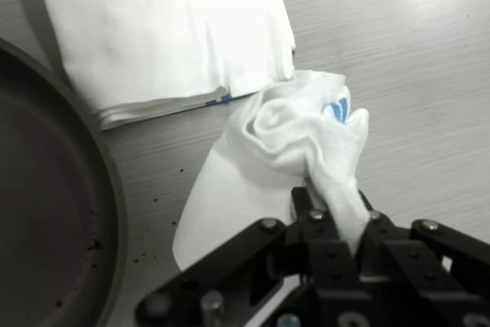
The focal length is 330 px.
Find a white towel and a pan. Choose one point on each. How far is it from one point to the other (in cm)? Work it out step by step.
White towel: at (164, 57), depth ≈ 27.2 cm
Pan: at (49, 223), depth ≈ 28.8 cm
Offset across the image ≈ 17.3 cm
Depth offset = 28.8 - 27.2 = 1.6 cm
Straight-line distance = √(offset across the image² + depth offset²) = √(17.3² + 1.6²) = 17.4 cm
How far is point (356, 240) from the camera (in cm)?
13.0
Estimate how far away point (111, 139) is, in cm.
29.5
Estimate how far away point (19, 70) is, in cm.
25.9
